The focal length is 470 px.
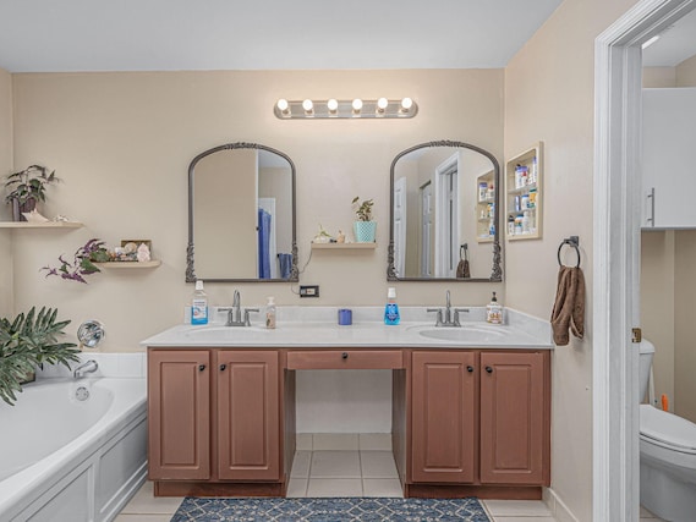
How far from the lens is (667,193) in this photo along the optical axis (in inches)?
100

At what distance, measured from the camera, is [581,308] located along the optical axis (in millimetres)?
2004

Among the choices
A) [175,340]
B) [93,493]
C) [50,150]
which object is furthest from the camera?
[50,150]

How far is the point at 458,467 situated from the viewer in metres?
2.36

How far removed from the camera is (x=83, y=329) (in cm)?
284

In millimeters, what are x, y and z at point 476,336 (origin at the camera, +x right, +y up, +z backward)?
(742, -439, -2749)

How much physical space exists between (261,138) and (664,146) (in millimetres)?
2259

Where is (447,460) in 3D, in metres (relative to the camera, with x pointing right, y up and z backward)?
(0.49, -0.99, -2.36)

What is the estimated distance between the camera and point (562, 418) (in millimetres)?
2227

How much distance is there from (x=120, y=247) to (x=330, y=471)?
1.85 m

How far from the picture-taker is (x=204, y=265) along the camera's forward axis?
9.54 ft

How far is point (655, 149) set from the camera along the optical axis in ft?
8.37

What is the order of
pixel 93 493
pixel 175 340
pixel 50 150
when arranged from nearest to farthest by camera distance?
pixel 93 493
pixel 175 340
pixel 50 150

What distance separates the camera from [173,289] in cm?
291

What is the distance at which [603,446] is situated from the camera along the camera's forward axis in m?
1.87

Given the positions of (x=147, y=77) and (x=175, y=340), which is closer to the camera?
(x=175, y=340)

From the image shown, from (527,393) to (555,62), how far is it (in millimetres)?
1603

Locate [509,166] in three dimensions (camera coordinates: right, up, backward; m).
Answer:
(0.97, 0.56, -2.85)

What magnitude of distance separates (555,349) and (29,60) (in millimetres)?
3325

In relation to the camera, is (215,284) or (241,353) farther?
(215,284)

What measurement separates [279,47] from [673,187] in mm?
2250

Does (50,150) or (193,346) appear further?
(50,150)

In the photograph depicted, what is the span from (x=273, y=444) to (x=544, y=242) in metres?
1.70
